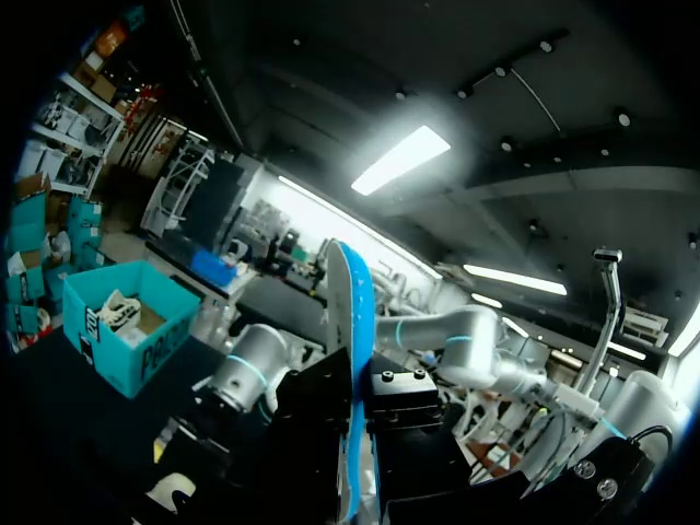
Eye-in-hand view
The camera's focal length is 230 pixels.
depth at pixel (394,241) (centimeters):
507
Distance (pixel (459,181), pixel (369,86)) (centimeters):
171
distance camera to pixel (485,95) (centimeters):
141
